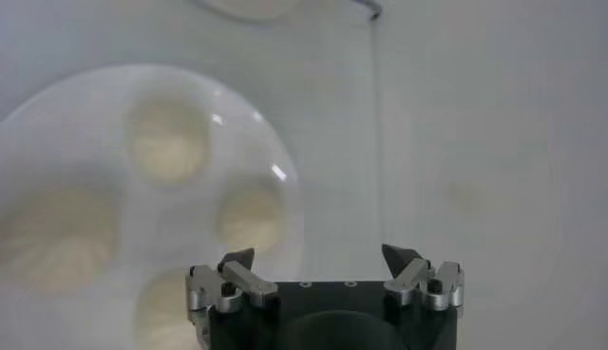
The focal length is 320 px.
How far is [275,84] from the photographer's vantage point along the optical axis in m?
0.430

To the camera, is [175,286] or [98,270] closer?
[98,270]

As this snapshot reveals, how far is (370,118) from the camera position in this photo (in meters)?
0.558

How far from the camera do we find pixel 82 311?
265mm

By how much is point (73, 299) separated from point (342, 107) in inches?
16.37

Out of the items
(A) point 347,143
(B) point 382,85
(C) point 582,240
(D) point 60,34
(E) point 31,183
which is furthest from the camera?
(B) point 382,85

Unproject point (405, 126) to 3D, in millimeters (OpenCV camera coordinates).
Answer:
(172, -93, 555)

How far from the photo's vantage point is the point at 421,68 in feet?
1.782

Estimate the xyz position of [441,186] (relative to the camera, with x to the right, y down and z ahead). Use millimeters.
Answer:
(212, 13, 498)

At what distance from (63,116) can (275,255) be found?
10.21 inches

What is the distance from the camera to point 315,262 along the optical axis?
44.3cm

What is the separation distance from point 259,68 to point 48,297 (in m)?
0.325

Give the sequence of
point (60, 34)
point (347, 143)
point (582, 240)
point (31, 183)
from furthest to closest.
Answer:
point (347, 143) > point (582, 240) > point (60, 34) > point (31, 183)

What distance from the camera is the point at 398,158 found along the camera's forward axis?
0.558m

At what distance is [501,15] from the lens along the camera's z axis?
0.456 m

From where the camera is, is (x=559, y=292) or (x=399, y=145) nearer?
(x=559, y=292)

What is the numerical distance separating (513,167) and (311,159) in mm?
278

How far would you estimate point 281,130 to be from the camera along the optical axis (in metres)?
0.428

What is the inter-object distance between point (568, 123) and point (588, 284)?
0.193 meters

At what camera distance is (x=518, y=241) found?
414mm

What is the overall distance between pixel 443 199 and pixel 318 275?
0.228m

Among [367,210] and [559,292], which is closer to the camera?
[559,292]

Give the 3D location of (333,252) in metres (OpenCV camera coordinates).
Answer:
(0.039, 0.109, 0.468)
